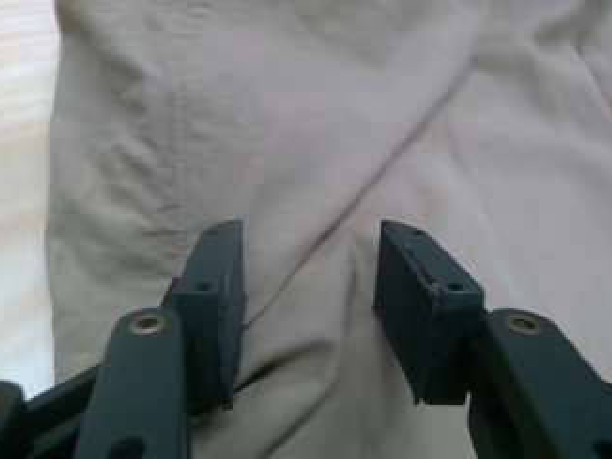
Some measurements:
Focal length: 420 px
Question: How far is the spot at pixel (x=442, y=326) from me, looking through this camera, in mm?
Answer: 73

Question: i need the depth for the spot at pixel (x=471, y=243)
(in mm)
Answer: 131

Question: What distance separates the spot at pixel (x=442, y=326) from the spot at pixel (x=576, y=207), in mm?
Answer: 124

Question: Identify the one closer to the camera: the spot at pixel (x=576, y=207) or the spot at pixel (x=431, y=366).
Answer: spot at pixel (x=431, y=366)

Question: Between the spot at pixel (x=245, y=163) and the spot at pixel (x=421, y=71), how much farther out is the latter, in mm?
Answer: 62

Question: Work out how far the spot at pixel (x=431, y=366) is from the spot at pixel (x=421, y=71). (in mm)
Answer: 136

Question: How far does the camera sit from the spot at pixel (x=278, y=215), in mm?
Answer: 107

